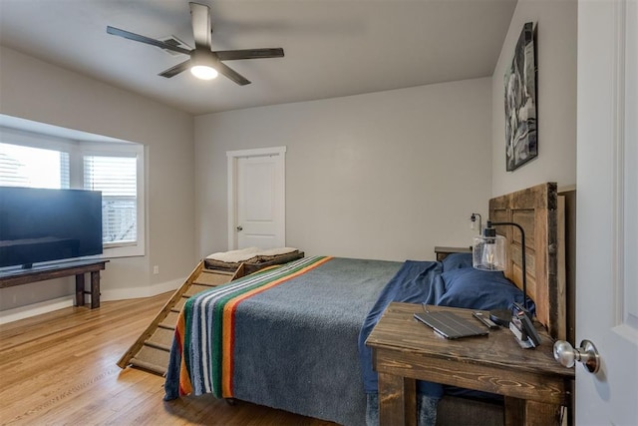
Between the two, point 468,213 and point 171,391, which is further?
point 468,213

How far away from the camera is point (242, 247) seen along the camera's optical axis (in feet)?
15.0

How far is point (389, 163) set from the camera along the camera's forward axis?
371 cm

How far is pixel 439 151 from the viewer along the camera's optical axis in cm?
351

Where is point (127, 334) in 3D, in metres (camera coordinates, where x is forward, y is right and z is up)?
(2.94, -1.85, -1.18)

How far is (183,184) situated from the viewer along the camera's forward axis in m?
4.64

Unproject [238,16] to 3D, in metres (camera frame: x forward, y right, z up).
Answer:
(2.27, -0.60, 1.47)

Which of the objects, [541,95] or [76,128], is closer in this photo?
[541,95]

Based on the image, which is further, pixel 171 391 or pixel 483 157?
pixel 483 157

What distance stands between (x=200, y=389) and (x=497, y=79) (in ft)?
11.8

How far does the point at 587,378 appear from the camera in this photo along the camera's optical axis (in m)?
0.67

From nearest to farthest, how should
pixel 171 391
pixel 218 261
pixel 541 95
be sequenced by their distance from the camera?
pixel 541 95
pixel 171 391
pixel 218 261

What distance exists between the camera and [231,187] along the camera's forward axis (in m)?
4.55

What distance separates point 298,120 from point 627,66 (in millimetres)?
3828

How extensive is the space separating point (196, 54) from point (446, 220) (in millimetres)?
2962

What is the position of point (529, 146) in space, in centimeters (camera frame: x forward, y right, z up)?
(174, 121, 38)

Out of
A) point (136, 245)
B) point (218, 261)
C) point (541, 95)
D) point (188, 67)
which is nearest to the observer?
point (541, 95)

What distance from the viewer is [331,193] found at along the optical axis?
3988mm

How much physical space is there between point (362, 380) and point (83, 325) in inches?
123

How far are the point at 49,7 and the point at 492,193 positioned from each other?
4.16 m

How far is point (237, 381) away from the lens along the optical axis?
1.75 metres

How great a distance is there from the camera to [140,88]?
12.2 ft

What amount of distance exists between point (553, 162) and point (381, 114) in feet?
8.27
